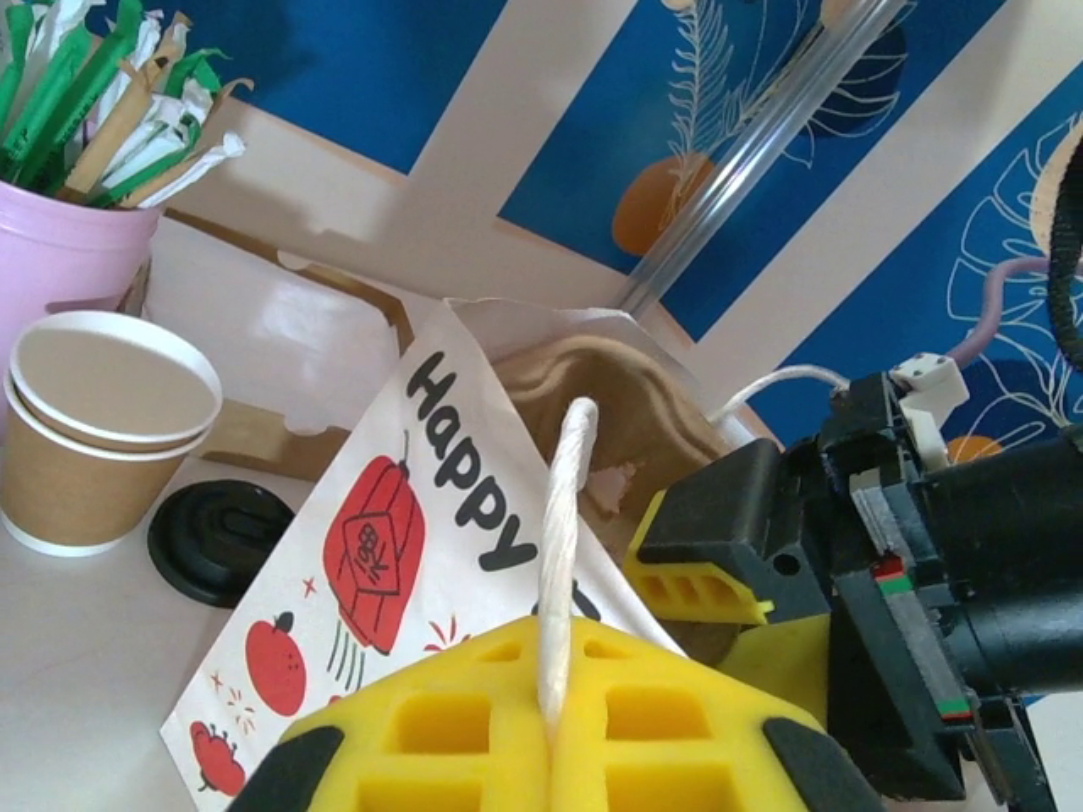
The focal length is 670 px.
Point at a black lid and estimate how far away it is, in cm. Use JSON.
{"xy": [212, 533], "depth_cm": 37.6}
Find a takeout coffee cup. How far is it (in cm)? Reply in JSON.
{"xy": [114, 381], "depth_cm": 30.9}
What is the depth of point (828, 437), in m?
0.165
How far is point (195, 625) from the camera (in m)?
0.352
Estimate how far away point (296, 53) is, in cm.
57.7
